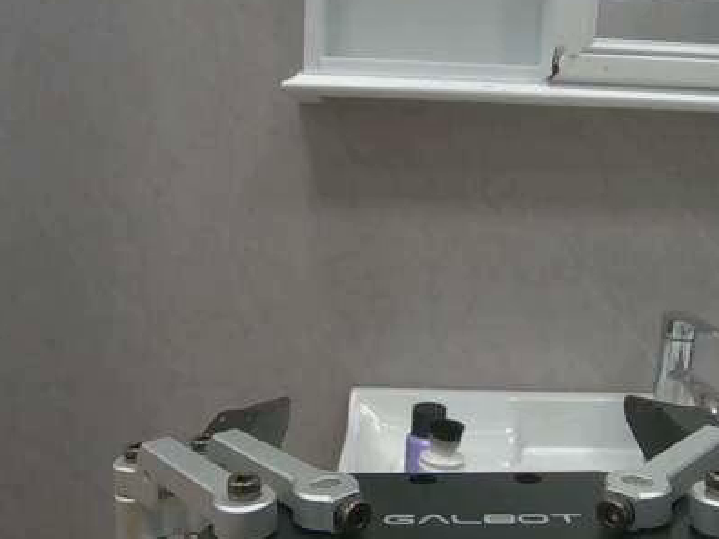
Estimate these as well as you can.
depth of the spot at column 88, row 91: 89.2 centimeters.
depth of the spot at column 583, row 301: 89.6 centimeters.
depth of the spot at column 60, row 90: 89.2 centimeters.
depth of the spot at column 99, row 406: 94.9 centimeters.
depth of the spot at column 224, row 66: 88.1 centimeters.
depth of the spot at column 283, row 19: 87.0 centimeters.
